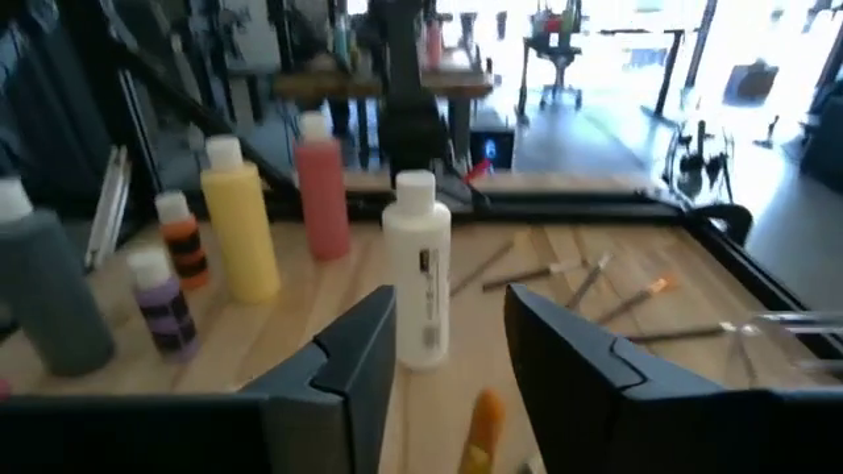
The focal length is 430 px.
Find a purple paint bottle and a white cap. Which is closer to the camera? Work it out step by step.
Purple paint bottle: pixel (160, 295), depth ≈ 33.4 cm
White cap: pixel (224, 144), depth ≈ 37.4 cm
Depths: 33.4 < 37.4
Closer: purple paint bottle
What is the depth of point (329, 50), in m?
1.807
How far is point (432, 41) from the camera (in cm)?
182.1
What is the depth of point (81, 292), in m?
0.333
